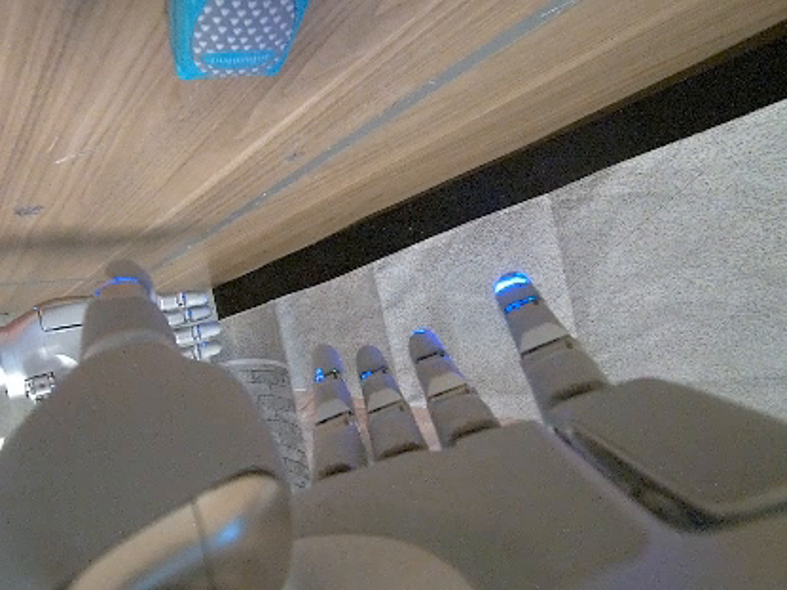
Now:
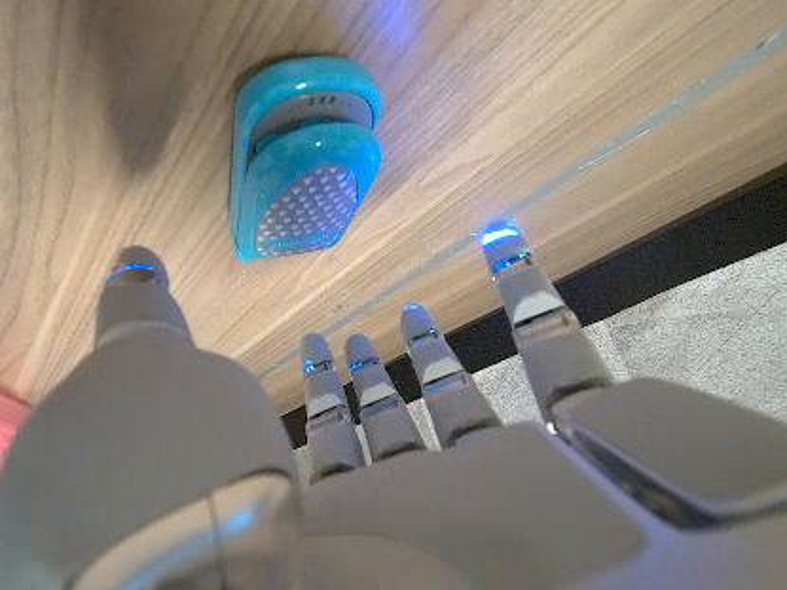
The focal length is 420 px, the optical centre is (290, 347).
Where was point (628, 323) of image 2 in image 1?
[569, 197]
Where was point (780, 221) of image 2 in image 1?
[725, 101]
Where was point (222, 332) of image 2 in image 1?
[172, 172]
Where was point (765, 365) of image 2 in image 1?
[670, 243]
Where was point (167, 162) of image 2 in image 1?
out of view
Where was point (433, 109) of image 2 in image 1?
out of view
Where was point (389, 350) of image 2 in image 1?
[348, 212]
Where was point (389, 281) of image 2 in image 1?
[346, 130]
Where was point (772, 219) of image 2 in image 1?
[720, 99]
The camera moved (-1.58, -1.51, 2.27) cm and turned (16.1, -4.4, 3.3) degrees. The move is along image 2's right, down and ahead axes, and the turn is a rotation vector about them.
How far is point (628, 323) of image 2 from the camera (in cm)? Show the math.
Match in image 1: (569, 197)
Lens distortion: small, but non-square pixels can throw off triangulation
Estimated depth: about 40.8 cm
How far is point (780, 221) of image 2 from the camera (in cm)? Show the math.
Match in image 1: (725, 101)
Lens distortion: small, but non-square pixels can throw off triangulation
Estimated depth: about 34.7 cm
